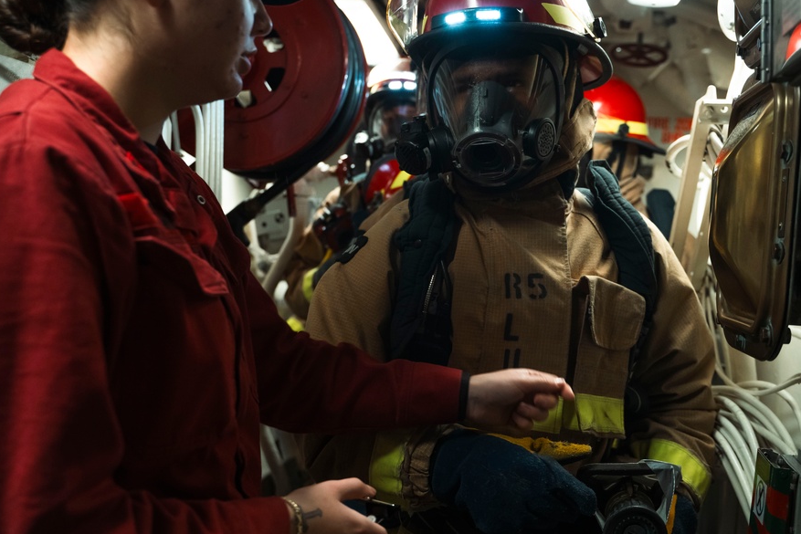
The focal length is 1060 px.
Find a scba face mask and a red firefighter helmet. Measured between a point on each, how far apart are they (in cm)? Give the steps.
Scba face mask: at (500, 112), depth ~ 142.3 cm
Red firefighter helmet: at (494, 2), depth ~ 144.5 cm
Difference across the image ~ 15.4 cm
Depth difference = 144.5 - 142.3 = 2.2 cm
Straight-line distance = sqrt(difference across the image**2 + depth difference**2) = sqrt(15.4**2 + 2.2**2) = 15.6 cm
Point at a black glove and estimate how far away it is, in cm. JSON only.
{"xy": [507, 488], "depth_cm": 124.1}
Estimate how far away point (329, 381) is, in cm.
127.0
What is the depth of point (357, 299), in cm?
142.9
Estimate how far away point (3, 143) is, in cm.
92.0
